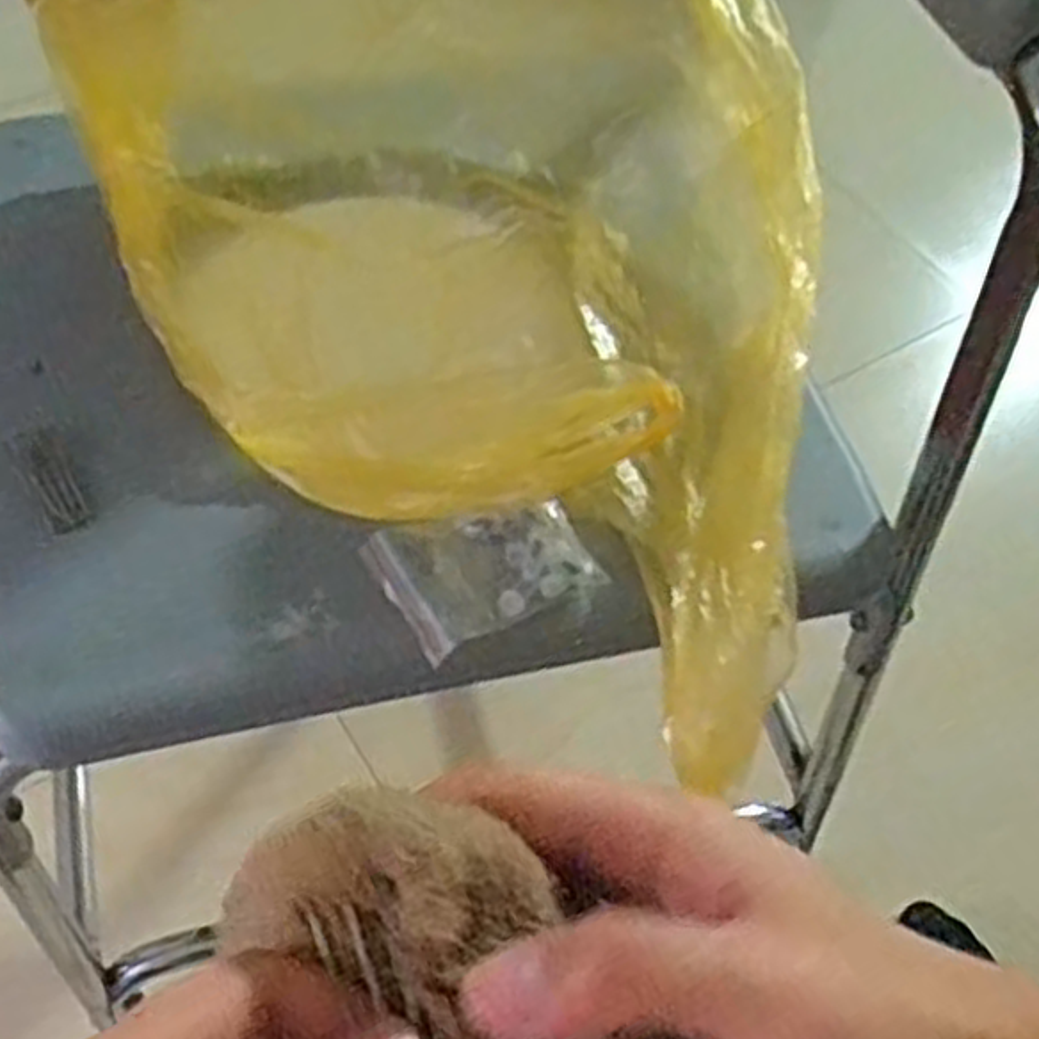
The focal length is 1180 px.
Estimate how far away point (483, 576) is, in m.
0.53
